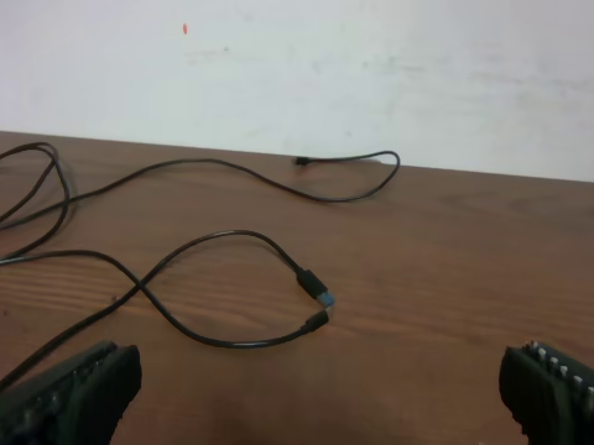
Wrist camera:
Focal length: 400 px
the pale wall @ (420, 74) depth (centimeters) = 54
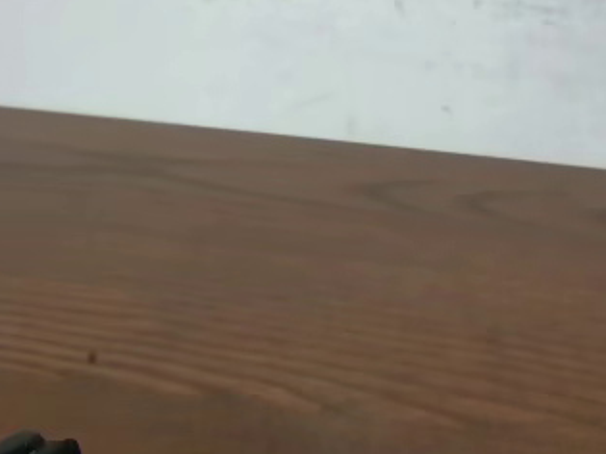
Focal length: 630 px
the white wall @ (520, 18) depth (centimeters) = 53
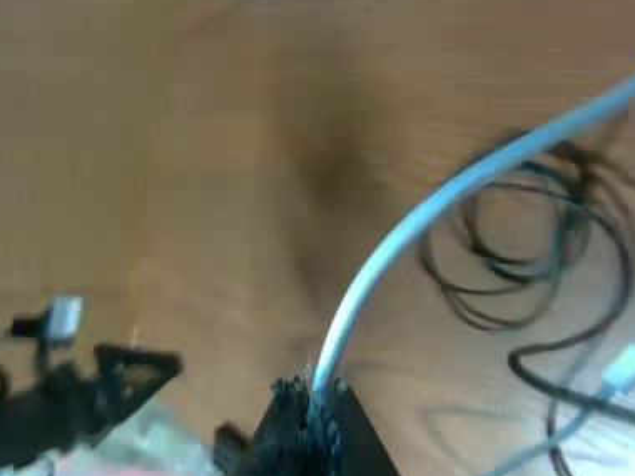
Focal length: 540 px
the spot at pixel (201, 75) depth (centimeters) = 88
